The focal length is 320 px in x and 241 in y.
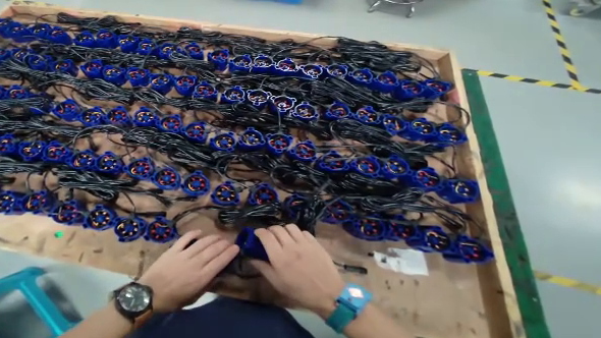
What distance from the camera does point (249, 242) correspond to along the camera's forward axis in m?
0.532

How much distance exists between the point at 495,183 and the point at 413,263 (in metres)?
0.312

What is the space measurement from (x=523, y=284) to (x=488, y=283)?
0.483ft

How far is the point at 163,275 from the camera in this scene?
47.4 cm

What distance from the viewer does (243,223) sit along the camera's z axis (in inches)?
22.73

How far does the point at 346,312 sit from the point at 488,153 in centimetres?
57.1

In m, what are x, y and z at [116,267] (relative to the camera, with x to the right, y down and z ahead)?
(-0.302, 0.217, 0.537)

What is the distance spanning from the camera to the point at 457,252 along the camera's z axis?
0.650 metres

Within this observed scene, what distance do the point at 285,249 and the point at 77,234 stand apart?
0.353m

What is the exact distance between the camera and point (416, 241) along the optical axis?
2.111 ft

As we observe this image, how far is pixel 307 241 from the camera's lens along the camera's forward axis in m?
0.524

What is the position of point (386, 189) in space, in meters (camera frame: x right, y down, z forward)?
(0.146, 0.039, 0.703)

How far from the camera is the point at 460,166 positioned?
73.0 centimetres

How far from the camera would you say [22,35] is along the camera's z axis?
21.53 inches

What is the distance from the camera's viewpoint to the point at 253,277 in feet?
1.870

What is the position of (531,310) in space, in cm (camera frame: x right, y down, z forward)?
(35.3, 28.4, 76.6)
